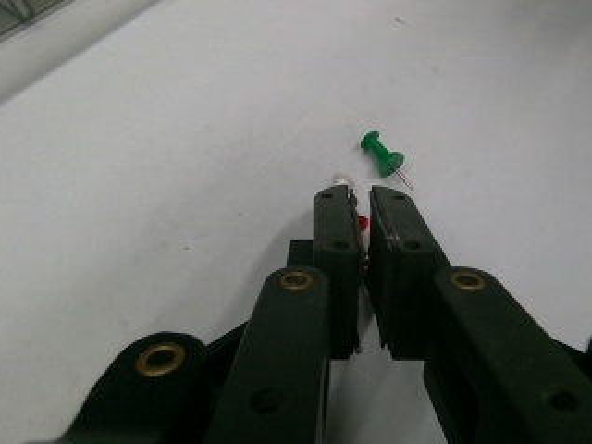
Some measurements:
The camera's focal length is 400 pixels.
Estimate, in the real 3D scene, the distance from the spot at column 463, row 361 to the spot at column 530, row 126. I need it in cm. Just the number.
11.2
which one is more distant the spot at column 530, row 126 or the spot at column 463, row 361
spot at column 530, row 126
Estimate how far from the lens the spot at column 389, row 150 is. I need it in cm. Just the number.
12.9
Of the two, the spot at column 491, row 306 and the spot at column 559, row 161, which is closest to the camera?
spot at column 491, row 306
